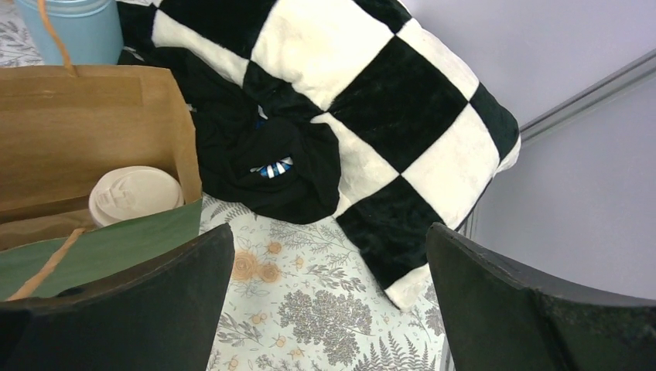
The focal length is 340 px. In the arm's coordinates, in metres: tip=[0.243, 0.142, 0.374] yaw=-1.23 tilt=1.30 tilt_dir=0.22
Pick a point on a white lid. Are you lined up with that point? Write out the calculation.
White lid: at (135, 192)
Where the gripper would land if it went straight down: (229, 300)
Gap right in the picture ≈ -0.122 m
Gap up in the picture ≈ 0.093 m
Picture right, in the arm's axes = (cos(yaw), sin(yaw)) = (cos(-1.23), sin(-1.23)) = (0.334, -0.942)
Picture up, in the arm's axes = (-sin(yaw), cos(yaw)) = (0.942, 0.334)
Move = gap right * picture right + gap up * picture up = -0.122 * (0.334, -0.942) + 0.093 * (0.942, 0.334) = (0.047, 0.146) m
New position = tip + move = (0.243, 0.142) + (0.047, 0.146) = (0.290, 0.288) m
Length of the move = sqrt(0.047^2 + 0.146^2) = 0.153 m
Lined up (within 0.02 m)? 0.153 >= 0.02, so no
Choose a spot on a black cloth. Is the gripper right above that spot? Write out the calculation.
Black cloth: at (295, 197)
Where the gripper would land if it went straight down: (229, 300)
Gap right in the picture ≈ 0.071 m
Gap up in the picture ≈ 0.141 m
Picture right, in the arm's axes = (cos(yaw), sin(yaw)) = (cos(-1.23), sin(-1.23)) = (0.334, -0.942)
Picture up, in the arm's axes = (-sin(yaw), cos(yaw)) = (0.942, 0.334)
Move = gap right * picture right + gap up * picture up = 0.071 * (0.334, -0.942) + 0.141 * (0.942, 0.334) = (0.157, -0.020) m
New position = tip + move = (0.243, 0.142) + (0.157, -0.020) = (0.400, 0.122) m
Length of the move = sqrt(0.157^2 + (-0.020)^2) = 0.158 m
Lined up (within 0.02 m)? 0.158 >= 0.02, so no
